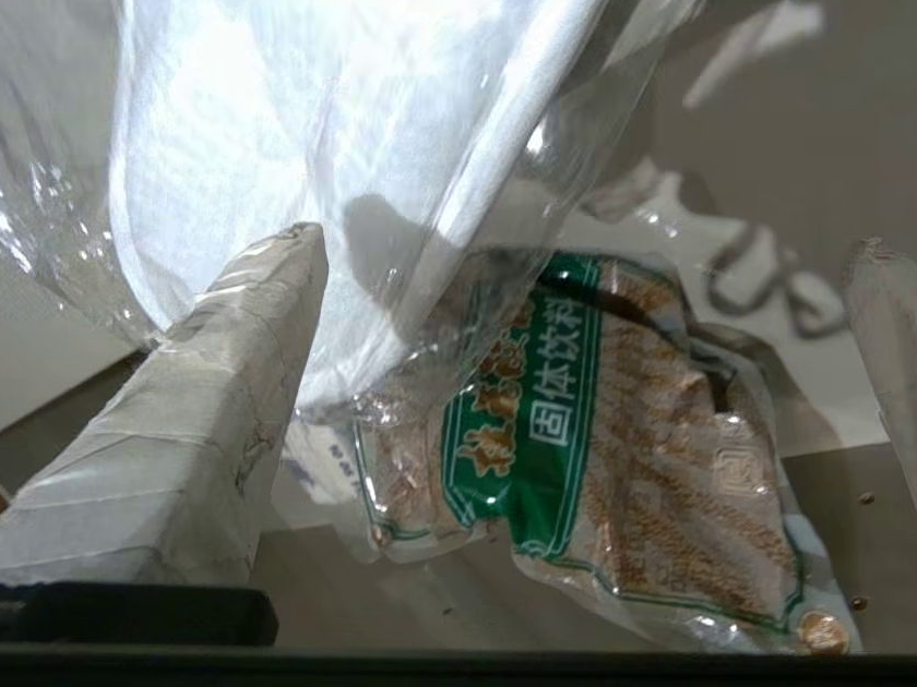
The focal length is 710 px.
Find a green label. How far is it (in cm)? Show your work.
Location: (517, 421)
Edges: (461, 392), (592, 411)
Span in pixels = √((592 − 461)² + (411 − 392)²) = 132 px
Real span ≈ 6.2 cm
Depth = focal length × real span ÷ span in pixels = 710 × 6.2 ÷ 132 = 33.3 cm
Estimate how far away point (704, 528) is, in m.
0.320
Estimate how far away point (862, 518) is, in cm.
34.3
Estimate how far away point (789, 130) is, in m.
0.326
